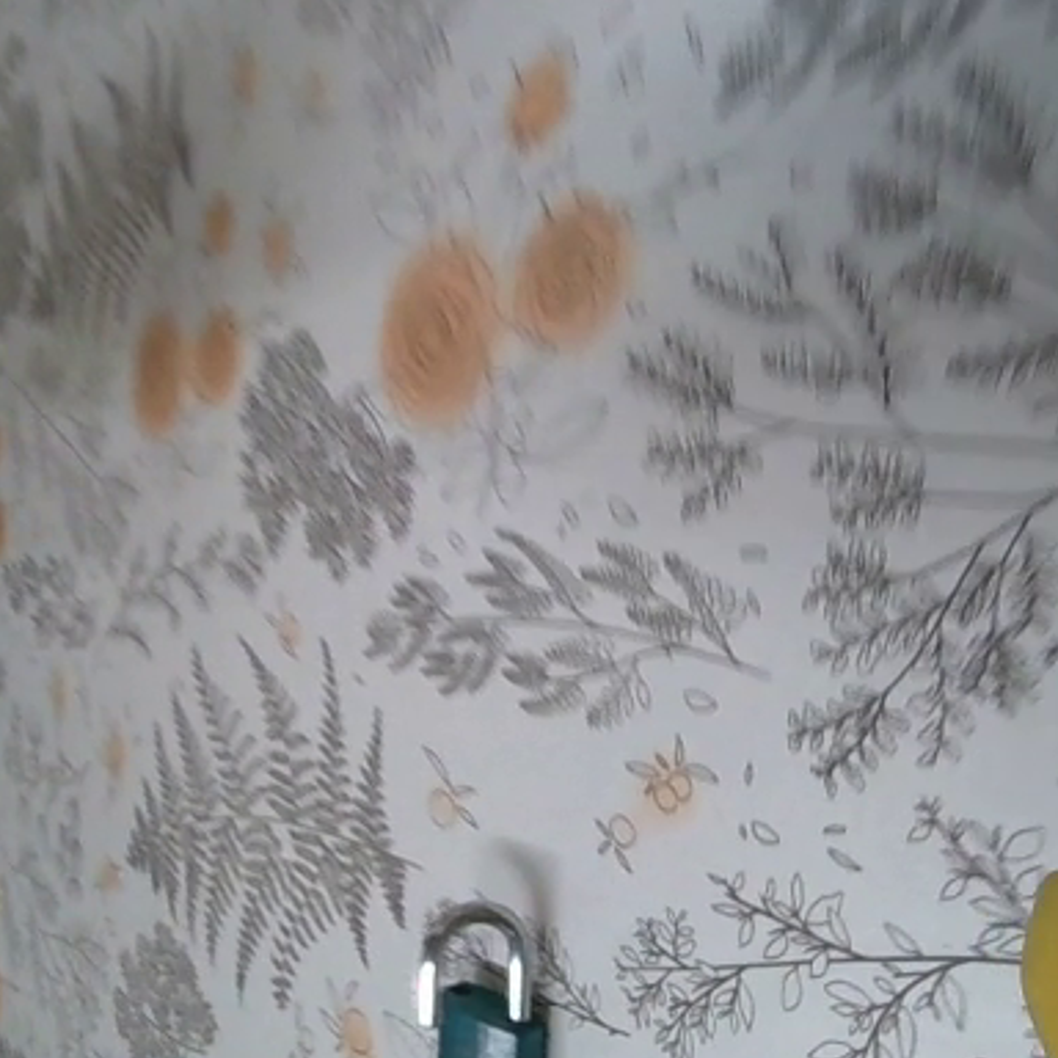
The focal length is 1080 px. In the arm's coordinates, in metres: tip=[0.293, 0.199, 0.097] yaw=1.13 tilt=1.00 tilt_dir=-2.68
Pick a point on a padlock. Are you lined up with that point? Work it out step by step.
Padlock: at (491, 1037)
Where the gripper would land, going straight down: (965, 815)
Offset right in the picture ≈ -0.091 m
Offset up in the picture ≈ -0.051 m
Picture right, in the arm's axes = (cos(yaw), sin(yaw)) = (cos(1.13), sin(1.13)) = (0.427, 0.904)
Picture up, in the arm's axes = (-sin(yaw), cos(yaw)) = (-0.904, 0.427)
Move = offset right × picture right + offset up × picture up = -0.091 × (0.427, 0.904) + (-0.051) × (-0.904, 0.427) = (0.007, -0.104) m
Goal = tip + move = (0.293, 0.199) + (0.007, -0.104) = (0.300, 0.095) m
Distance to move = √(0.007² + (-0.104)²) = 0.104 m
Lined up (within 0.02 m)? 0.104 ≥ 0.02, so no
